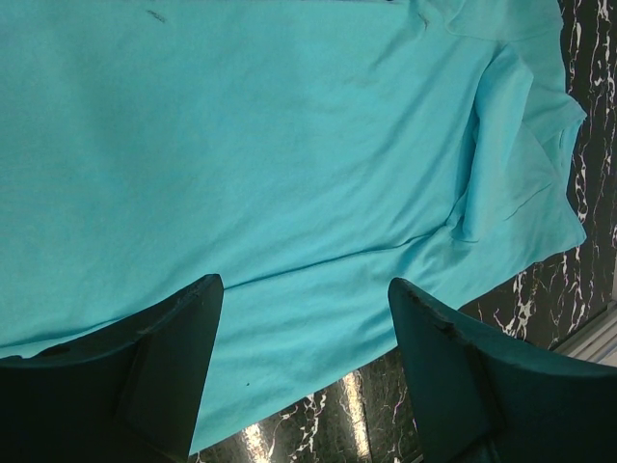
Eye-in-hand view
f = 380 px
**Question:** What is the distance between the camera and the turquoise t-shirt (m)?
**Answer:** 0.283 meters

